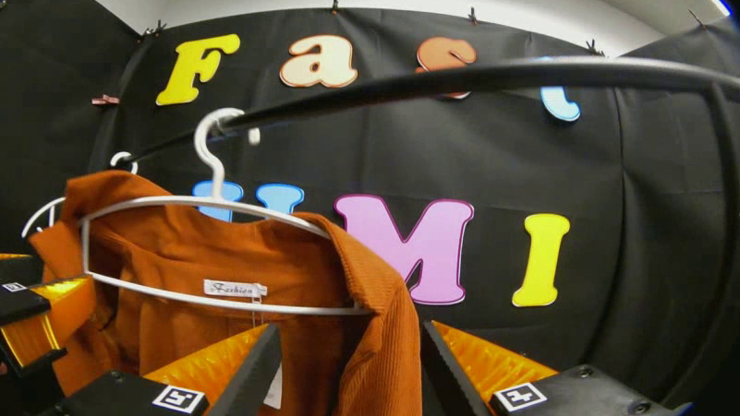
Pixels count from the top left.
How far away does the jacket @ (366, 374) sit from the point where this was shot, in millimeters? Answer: About 213 mm from the camera.
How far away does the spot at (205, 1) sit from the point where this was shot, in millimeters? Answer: About 1165 mm from the camera.
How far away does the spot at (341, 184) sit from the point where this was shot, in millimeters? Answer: About 743 mm from the camera.
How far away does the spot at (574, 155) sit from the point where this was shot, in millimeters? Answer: About 754 mm from the camera.
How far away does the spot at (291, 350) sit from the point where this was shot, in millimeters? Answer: About 247 mm from the camera.
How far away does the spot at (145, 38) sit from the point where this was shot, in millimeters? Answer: About 775 mm from the camera.
